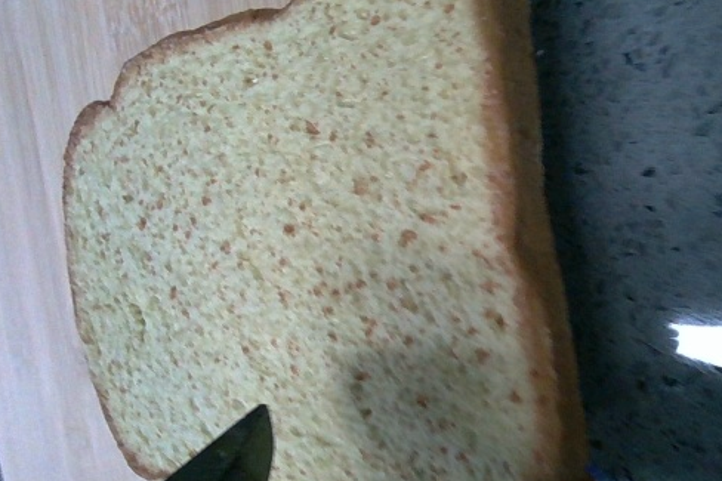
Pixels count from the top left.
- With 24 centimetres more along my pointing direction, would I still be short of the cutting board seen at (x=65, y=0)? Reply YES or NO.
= NO
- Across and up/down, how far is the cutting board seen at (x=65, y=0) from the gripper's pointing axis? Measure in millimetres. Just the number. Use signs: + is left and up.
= 126, 57
